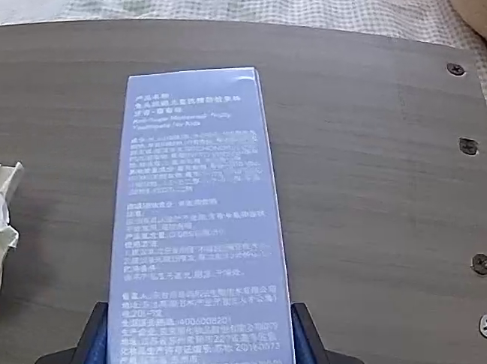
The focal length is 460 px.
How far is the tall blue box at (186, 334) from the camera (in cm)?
10.9
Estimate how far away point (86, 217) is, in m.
0.16
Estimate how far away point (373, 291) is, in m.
0.14
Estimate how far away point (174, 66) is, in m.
0.20
